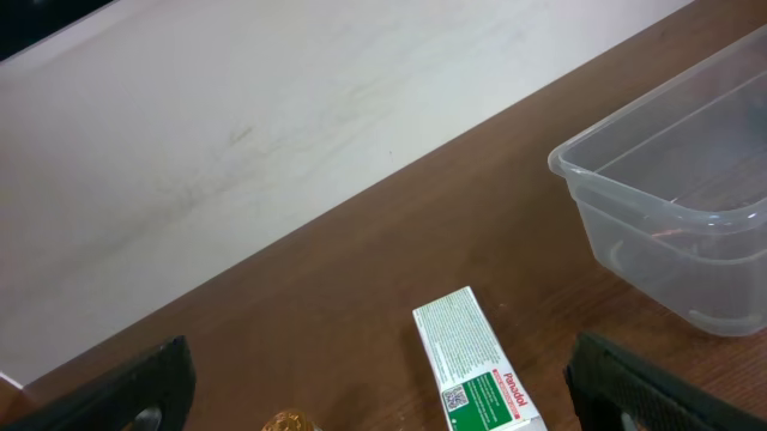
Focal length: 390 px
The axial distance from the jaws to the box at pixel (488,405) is 0.084 m.
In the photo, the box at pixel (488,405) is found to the right of the gripper.
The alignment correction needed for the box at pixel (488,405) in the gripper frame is 0.061 m right and 0.126 m down.
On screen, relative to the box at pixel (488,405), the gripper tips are higher.
